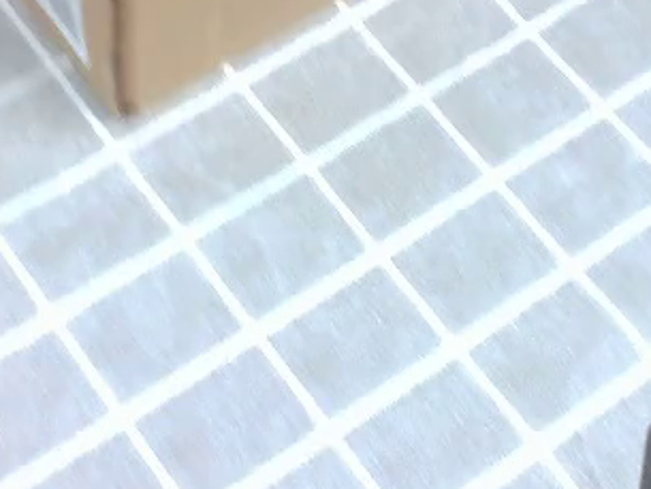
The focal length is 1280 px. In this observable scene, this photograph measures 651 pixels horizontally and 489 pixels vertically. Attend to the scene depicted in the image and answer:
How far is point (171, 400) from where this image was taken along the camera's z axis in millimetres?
391

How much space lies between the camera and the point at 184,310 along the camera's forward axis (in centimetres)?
40.4

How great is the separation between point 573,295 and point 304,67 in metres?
0.120

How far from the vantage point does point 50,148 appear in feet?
1.402

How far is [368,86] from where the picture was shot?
443mm

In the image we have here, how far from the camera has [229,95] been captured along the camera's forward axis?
0.439 m

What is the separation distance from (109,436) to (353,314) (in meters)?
0.084

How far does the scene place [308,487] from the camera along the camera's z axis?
38.1cm

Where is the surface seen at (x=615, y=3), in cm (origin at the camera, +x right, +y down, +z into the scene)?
(10.2, -8.5, 46.3)

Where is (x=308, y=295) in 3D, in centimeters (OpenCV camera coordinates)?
(-0.5, 1.6, 40.8)

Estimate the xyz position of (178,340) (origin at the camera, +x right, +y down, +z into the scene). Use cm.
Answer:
(-4.6, 3.0, 40.0)

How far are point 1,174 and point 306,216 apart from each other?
10.2 cm

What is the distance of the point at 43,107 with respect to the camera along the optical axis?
1.423 feet

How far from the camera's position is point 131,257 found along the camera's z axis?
412 mm

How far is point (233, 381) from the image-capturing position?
1.296 ft

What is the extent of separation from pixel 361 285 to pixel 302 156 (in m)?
0.050

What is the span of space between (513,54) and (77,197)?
6.22 inches
